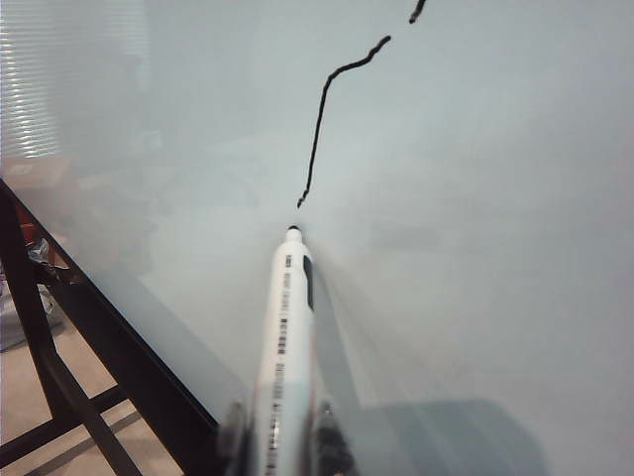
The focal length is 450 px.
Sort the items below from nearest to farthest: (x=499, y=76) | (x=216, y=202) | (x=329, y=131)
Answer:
(x=499, y=76) → (x=329, y=131) → (x=216, y=202)

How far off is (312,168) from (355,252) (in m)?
0.04

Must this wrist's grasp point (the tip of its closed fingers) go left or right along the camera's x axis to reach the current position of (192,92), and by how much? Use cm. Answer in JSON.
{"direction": "left", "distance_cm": 5.6}

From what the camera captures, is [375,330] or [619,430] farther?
[375,330]

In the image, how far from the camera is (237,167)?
0.22 meters

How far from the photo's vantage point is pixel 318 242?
7.49 inches

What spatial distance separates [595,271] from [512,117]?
45 millimetres

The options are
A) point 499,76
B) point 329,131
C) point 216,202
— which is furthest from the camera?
point 216,202

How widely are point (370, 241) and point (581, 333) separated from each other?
0.07 meters

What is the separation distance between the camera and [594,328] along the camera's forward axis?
0.12m

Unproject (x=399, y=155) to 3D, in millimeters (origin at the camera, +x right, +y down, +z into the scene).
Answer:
(25, -27, 147)

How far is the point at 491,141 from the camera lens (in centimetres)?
12.4

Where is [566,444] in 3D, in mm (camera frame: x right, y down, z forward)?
(74, 63, 137)

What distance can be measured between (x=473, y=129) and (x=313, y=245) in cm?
8.7

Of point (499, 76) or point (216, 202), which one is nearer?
point (499, 76)

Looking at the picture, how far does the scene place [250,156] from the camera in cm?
20.7

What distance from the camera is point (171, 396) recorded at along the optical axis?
386mm

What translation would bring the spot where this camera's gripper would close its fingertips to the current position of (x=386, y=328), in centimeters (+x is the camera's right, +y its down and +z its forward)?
(3.4, -0.1, 8.1)

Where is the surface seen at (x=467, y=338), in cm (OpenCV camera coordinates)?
(4.8, 3.4, 15.1)

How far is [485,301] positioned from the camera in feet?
0.46

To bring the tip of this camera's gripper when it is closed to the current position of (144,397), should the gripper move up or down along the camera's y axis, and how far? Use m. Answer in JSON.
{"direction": "down", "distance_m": 0.099}

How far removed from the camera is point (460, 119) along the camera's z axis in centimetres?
12.9

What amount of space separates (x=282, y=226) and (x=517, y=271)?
106mm

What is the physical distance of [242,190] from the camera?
0.722 feet

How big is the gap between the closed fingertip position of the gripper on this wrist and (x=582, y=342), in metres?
0.09

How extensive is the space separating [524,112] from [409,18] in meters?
0.04
